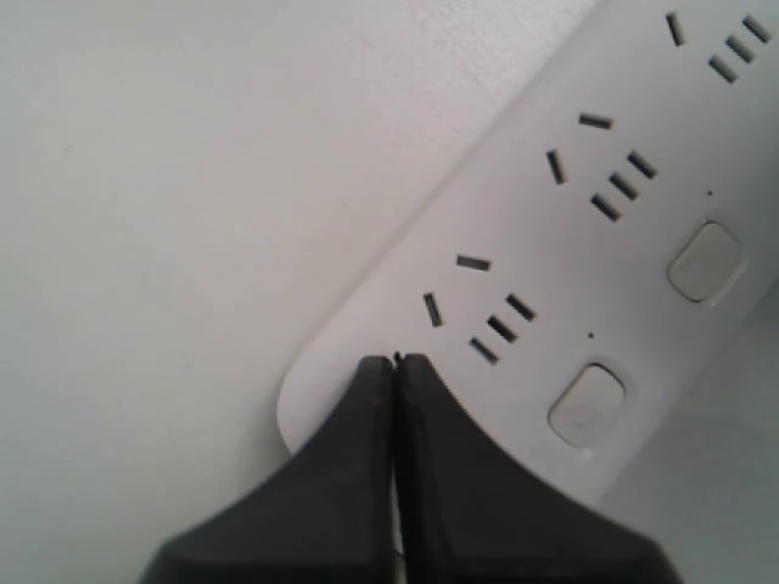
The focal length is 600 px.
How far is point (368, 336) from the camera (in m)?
0.124
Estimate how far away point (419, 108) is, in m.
0.154
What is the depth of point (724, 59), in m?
0.135
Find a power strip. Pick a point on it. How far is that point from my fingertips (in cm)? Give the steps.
Where the fingertips would meet: pixel (395, 424), depth ≈ 12.0 cm
Power strip: pixel (590, 256), depth ≈ 12.7 cm
Forward = object depth − fingertip depth = 12.7 − 12.0 = 0.7 cm
Right of the fingertips ≈ 4.1 cm
Down from the fingertips ≈ -3.4 cm
Straight-line distance = √(forward² + right² + down²) = √(0.7² + 4.1² + (-3.4)²) = 5.4 cm
